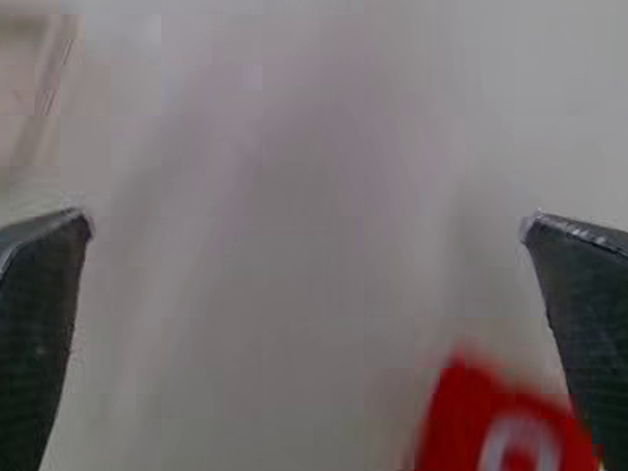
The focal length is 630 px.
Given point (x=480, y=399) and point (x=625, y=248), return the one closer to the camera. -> point (x=625, y=248)
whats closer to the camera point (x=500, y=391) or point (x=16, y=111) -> point (x=500, y=391)
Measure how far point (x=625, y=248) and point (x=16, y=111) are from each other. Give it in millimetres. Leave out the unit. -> 156
